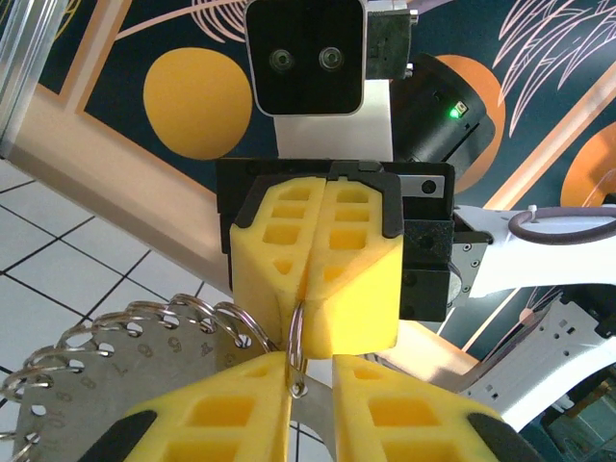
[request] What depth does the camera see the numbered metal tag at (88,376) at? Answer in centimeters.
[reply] 10.7 centimeters
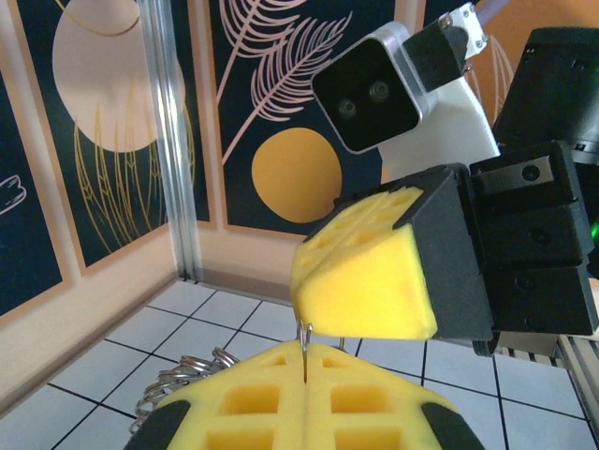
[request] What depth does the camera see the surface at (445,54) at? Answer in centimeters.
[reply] 14.4 centimeters
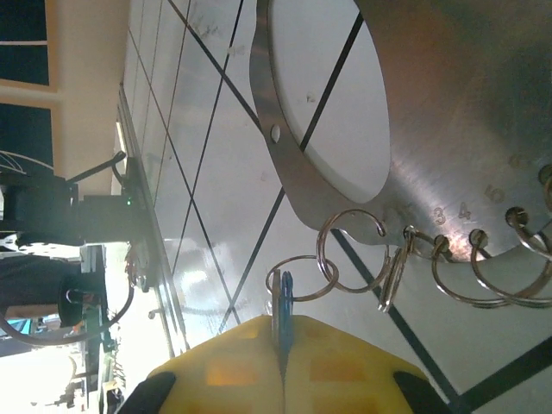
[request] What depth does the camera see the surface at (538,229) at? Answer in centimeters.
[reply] 7.1 centimeters
